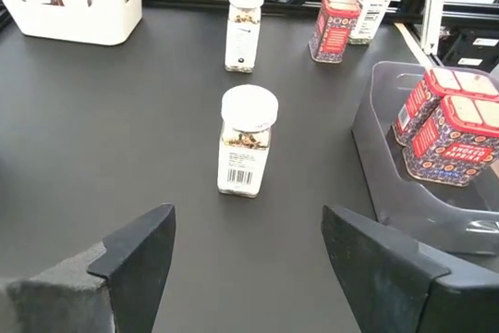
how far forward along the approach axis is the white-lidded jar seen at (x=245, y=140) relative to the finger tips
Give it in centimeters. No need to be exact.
14 cm
